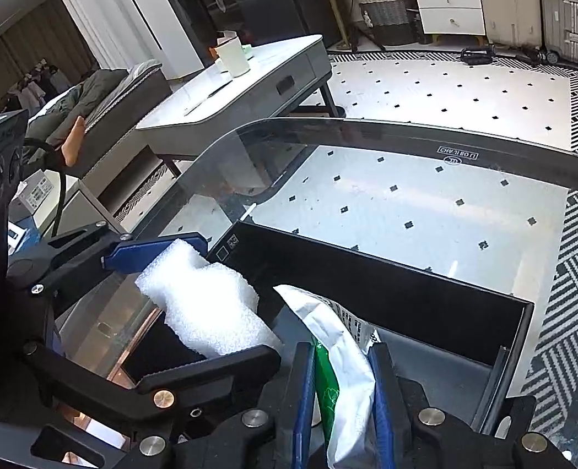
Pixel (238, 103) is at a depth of 0.9 meters.
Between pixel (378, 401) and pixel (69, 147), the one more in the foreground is pixel (378, 401).
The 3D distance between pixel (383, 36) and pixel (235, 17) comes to 1.1 meters.
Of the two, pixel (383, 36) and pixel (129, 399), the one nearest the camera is pixel (129, 399).
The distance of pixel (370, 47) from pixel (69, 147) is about 1.7 meters.
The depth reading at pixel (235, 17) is 2.1 meters.
